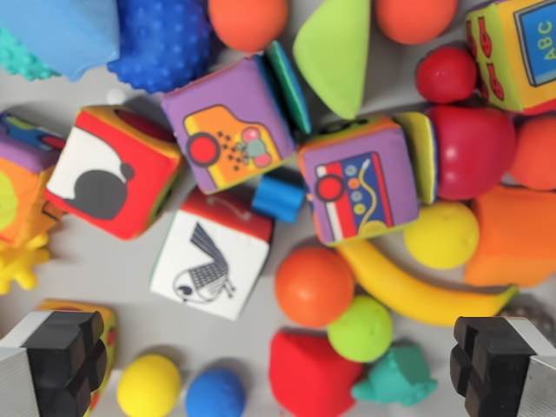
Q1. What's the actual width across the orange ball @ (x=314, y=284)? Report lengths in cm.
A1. roughly 6.9 cm

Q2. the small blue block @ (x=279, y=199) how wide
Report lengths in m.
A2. roughly 0.042 m

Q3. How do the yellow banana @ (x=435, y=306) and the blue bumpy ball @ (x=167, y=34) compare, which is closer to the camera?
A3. the blue bumpy ball

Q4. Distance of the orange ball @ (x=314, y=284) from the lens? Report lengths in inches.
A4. roughly 14.8 in

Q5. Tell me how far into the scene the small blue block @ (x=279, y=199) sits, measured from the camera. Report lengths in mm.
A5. roughly 383 mm

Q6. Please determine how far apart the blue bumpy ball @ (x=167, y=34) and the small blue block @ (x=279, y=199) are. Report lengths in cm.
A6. roughly 15.7 cm

